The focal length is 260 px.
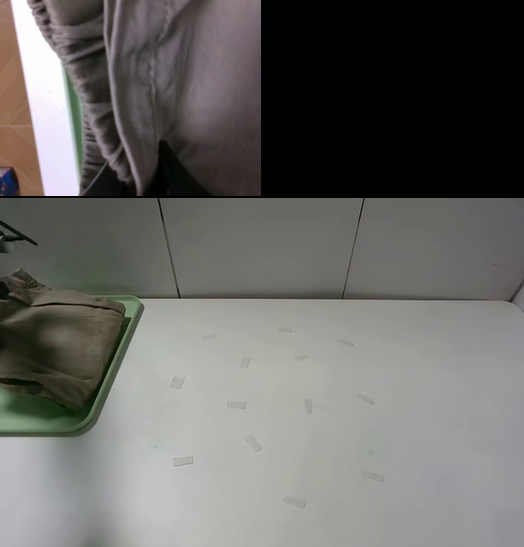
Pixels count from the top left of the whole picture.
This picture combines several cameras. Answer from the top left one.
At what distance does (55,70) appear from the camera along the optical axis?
0.23m

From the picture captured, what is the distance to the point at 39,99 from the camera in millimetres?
244

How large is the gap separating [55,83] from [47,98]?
0.02 m

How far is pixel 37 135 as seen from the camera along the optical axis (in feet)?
0.83

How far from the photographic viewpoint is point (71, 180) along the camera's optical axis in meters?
0.26

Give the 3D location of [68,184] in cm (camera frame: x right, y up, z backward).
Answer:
(-6.1, -8.5, -26.2)

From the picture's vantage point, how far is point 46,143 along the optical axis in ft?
0.83

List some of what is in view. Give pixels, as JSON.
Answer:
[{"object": "khaki jeans", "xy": [197, 78]}]

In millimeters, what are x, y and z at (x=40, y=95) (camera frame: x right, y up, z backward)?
(-82, 2, -243)

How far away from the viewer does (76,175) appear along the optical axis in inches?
10.18

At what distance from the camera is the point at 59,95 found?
240mm

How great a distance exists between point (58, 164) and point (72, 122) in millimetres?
45

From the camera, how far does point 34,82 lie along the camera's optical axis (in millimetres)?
240
